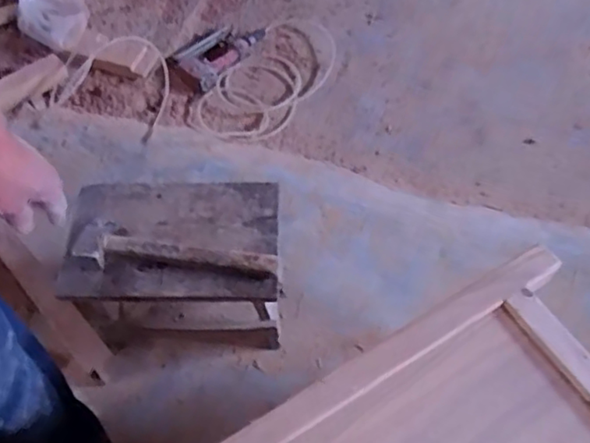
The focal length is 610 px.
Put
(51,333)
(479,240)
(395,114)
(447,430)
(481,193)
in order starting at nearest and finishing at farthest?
(447,430) < (51,333) < (479,240) < (481,193) < (395,114)

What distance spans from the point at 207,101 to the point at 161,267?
84.0cm

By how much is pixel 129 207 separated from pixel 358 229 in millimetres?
529

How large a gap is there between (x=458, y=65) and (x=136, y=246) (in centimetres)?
117.1

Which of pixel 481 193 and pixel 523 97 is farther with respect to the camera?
pixel 523 97

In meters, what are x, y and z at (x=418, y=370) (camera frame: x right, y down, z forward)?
(0.143, 0.173, 0.711)

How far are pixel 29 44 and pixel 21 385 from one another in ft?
4.53

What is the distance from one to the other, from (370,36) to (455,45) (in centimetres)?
26.5

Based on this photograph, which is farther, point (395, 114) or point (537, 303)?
point (395, 114)

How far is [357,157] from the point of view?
62.35 inches

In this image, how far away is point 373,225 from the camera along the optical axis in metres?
1.39

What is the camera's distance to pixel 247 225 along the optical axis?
1.04m

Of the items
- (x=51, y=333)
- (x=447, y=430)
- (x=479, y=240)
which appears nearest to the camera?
(x=447, y=430)

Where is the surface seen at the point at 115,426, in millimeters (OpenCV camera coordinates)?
(-326, 373, 1112)

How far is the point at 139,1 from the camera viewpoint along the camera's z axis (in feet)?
6.56

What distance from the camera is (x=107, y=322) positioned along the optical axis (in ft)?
3.65

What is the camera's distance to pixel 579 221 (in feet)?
4.77

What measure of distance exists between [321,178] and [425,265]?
13.57 inches

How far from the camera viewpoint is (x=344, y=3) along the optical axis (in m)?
1.97

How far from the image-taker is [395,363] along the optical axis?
71.0 cm

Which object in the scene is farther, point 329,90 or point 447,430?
point 329,90

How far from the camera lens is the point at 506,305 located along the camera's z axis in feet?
2.43

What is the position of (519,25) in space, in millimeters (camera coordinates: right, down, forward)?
(656, -573, 1786)
